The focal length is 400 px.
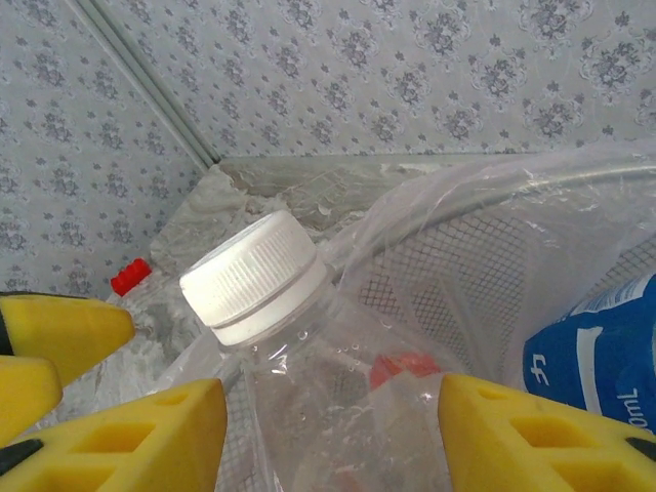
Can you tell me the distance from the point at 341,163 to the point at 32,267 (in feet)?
1.700

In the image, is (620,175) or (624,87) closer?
(620,175)

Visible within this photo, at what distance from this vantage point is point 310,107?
644 mm

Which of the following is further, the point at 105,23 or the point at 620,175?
the point at 105,23

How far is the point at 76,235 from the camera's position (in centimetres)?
67.7

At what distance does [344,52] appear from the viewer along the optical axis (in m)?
0.537

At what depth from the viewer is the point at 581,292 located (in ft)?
0.415

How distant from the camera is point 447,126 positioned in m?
0.564

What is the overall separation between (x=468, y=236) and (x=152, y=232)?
2.553 feet

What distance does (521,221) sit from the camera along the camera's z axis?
11.8cm

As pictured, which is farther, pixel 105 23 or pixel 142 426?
pixel 105 23

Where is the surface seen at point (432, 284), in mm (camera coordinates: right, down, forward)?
(34, 12, 131)

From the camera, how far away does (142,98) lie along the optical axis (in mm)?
747

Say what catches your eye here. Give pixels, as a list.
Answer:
- blue-labelled bottle [599, 359]
- red cap [404, 365]
- clear white-capped bottle [277, 328]

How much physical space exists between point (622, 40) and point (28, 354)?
543 millimetres

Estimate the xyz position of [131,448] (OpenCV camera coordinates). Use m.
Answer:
(-0.036, 0.037, 0.072)

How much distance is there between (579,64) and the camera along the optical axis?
0.427 meters

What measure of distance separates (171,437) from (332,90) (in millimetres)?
595
